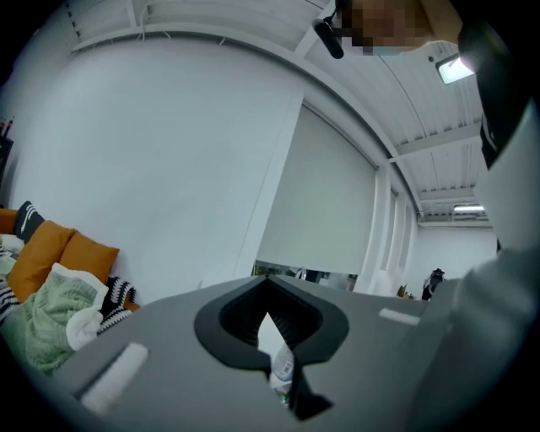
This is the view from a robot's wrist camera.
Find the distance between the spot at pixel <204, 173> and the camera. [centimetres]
about 60.2 cm
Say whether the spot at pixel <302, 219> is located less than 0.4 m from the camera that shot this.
no
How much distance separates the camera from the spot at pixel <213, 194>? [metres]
about 0.617 m
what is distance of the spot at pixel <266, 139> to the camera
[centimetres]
about 73.6 cm
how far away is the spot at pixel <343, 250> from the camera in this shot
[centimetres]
about 121.1 cm
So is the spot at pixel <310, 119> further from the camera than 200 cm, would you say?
no
